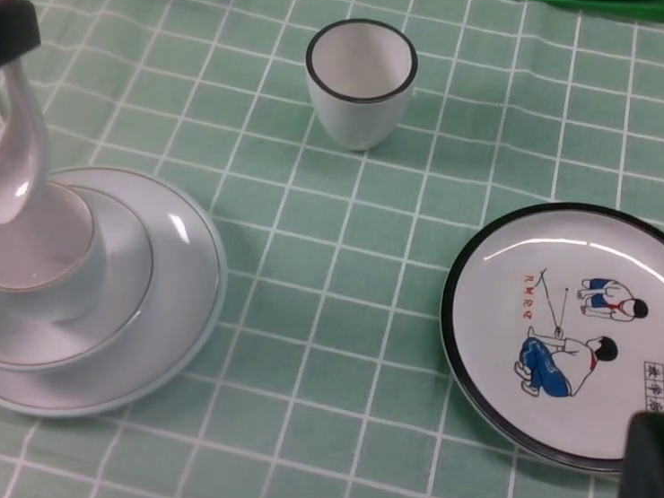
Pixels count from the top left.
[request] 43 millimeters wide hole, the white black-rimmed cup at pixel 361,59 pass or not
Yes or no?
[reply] no
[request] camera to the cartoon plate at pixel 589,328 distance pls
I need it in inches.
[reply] 21.6 inches
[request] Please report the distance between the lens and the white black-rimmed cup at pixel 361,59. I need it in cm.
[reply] 58.7 centimeters
